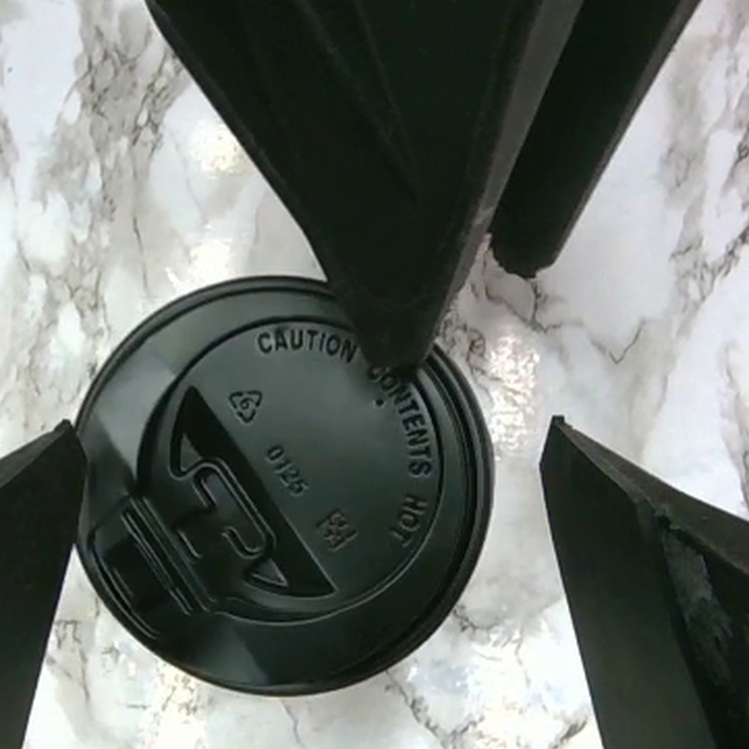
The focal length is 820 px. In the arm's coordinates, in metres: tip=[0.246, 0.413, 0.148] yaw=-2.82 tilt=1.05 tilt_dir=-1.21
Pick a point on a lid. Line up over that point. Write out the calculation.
Lid: pixel (287, 498)
Going straight down, the gripper lands at: (317, 457)
Gap right in the picture ~ -0.006 m
Gap up in the picture ~ -0.009 m
Picture right, in the arm's axes = (cos(yaw), sin(yaw)) = (cos(-2.82), sin(-2.82)) = (-0.949, -0.316)
Picture up, in the arm's axes = (-sin(yaw), cos(yaw)) = (0.316, -0.949)
Move = gap right * picture right + gap up * picture up = -0.006 * (-0.949, -0.316) + (-0.009) * (0.316, -0.949) = (0.003, 0.010) m
New position = tip + move = (0.246, 0.413) + (0.003, 0.010) = (0.249, 0.423) m
Distance to move = sqrt(0.003**2 + 0.010**2) = 0.010 m
Already lined up (within 0.02 m)? 0.010 < 0.02, so yes
